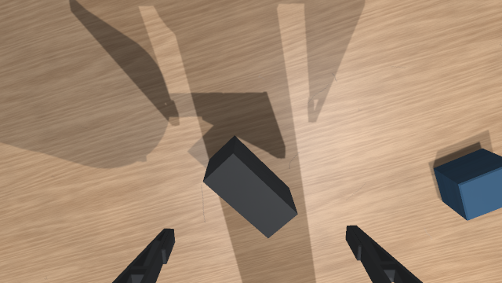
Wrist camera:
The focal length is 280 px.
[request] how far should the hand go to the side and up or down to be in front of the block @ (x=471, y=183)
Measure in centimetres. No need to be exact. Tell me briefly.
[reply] Move 15 centimeters to the right and 0 centimeters up to align with the block @ (x=471, y=183).
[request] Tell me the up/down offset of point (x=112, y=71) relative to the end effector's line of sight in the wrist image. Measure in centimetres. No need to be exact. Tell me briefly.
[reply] Looks like 8 centimeters up.
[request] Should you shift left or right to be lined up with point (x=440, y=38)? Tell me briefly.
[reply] Point (x=440, y=38)? right.
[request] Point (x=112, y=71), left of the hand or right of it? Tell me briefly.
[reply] It's left for point (x=112, y=71).
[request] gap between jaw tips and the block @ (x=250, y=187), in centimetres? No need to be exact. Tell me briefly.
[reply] 4 centimeters in a straight line.
